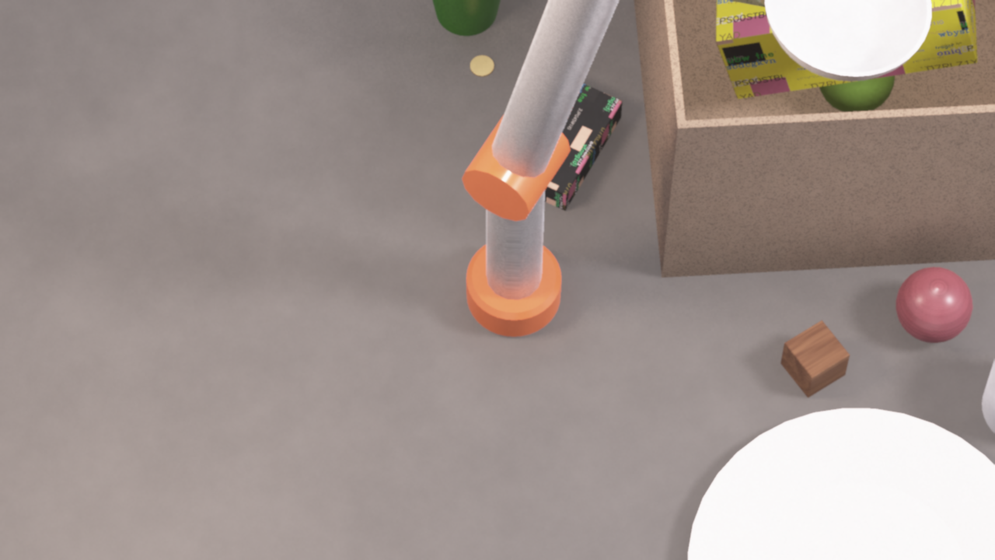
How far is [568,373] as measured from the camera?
7.777 ft

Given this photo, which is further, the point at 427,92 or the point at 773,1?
the point at 427,92

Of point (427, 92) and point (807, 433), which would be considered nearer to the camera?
point (807, 433)

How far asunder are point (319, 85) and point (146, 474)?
354mm

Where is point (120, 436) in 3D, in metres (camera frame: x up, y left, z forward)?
(-0.115, 0.278, 2.344)

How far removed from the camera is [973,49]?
7.780ft

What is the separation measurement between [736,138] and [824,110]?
26.0 cm

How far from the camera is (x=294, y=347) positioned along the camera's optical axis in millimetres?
2379

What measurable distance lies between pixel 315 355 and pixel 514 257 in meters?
0.181

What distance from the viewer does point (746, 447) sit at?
2324mm

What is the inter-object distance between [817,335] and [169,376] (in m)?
0.482

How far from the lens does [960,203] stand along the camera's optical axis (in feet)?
7.665

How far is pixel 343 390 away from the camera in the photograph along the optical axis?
2363 mm

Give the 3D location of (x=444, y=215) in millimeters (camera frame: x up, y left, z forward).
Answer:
(50, 41, 2434)

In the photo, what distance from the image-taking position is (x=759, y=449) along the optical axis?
2324mm

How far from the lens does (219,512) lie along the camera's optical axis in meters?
2.315
